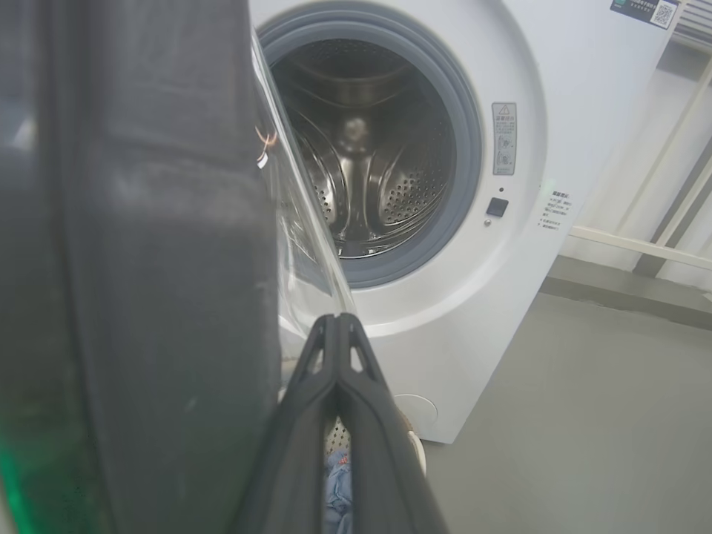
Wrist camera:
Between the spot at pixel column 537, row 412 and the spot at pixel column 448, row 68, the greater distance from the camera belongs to the spot at pixel column 537, row 412.
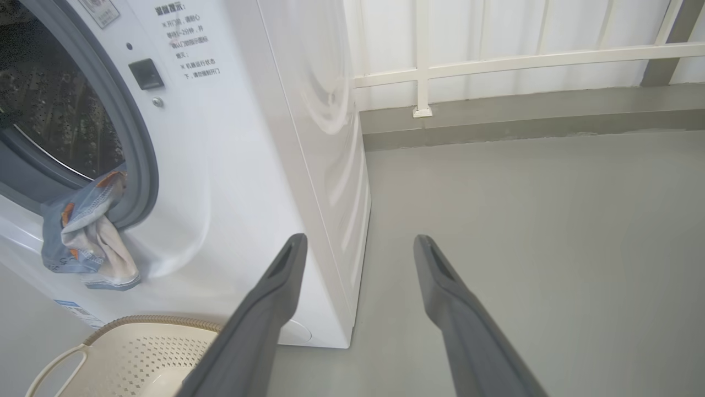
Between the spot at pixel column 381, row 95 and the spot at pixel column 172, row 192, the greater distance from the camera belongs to the spot at pixel column 381, row 95.
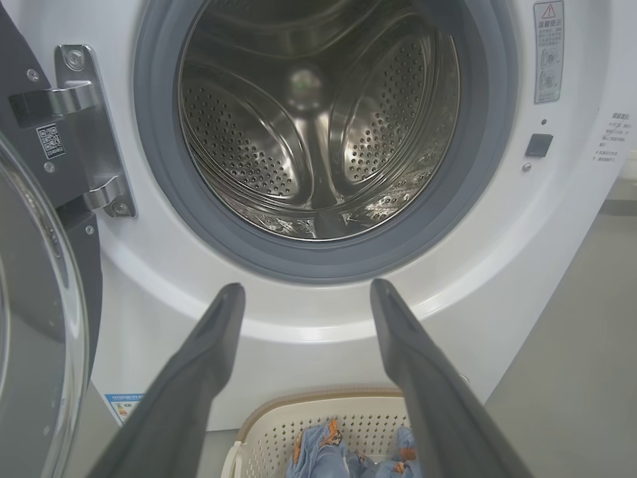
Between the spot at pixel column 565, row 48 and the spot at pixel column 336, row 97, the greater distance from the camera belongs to the spot at pixel column 336, row 97.
